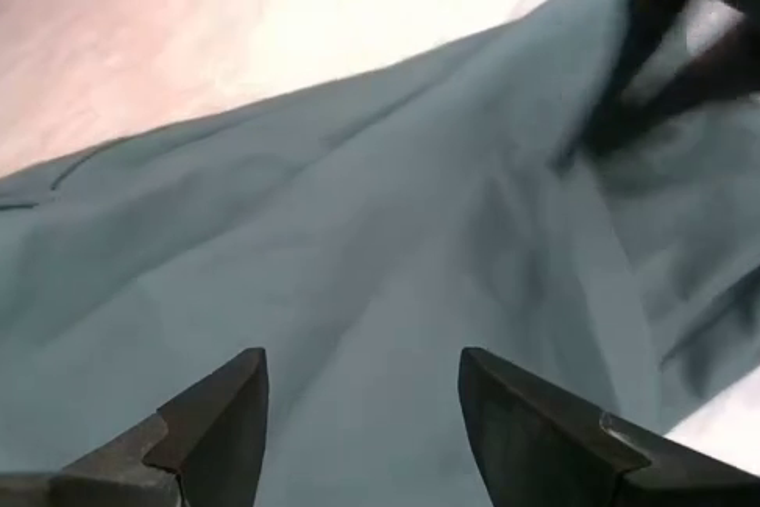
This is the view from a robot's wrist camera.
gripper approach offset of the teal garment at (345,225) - 14 centimetres.
